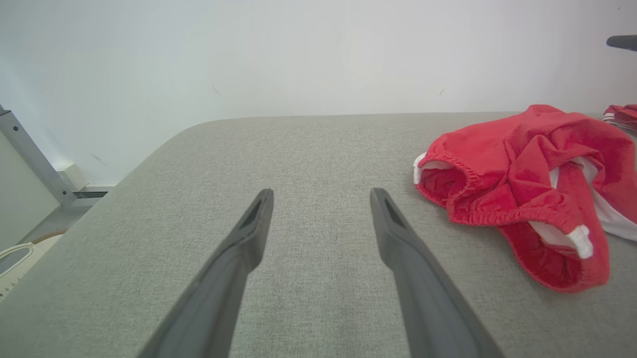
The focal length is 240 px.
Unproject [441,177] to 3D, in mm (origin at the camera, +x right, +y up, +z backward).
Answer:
(122, 12, -238)

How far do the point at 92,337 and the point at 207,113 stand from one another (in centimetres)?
60.1

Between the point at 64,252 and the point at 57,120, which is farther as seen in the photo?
the point at 57,120

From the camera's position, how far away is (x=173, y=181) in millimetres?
315

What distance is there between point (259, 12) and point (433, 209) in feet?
1.867

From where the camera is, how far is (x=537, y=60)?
1.846ft

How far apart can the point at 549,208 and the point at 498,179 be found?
0.060 metres

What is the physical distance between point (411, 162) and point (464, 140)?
6.7 cm

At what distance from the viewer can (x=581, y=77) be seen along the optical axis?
1.897 ft

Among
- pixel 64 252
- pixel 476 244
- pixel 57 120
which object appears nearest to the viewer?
pixel 476 244

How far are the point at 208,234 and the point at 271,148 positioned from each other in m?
0.169

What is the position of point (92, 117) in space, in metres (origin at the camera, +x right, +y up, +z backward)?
(-0.665, 0.210, -0.664)

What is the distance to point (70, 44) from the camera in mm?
559

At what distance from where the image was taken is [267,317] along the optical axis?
0.178 metres

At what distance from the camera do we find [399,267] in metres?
0.078

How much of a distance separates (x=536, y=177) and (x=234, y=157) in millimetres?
353

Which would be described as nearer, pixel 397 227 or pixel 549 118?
pixel 397 227

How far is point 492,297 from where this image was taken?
18.3 centimetres

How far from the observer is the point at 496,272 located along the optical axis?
7.70 inches

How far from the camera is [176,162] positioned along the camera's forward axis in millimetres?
359

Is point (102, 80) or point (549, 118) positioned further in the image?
point (102, 80)

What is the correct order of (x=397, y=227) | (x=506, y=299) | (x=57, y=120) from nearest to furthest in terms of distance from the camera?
(x=397, y=227) < (x=506, y=299) < (x=57, y=120)

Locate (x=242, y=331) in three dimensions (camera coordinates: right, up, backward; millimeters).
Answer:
(-57, -105, -172)
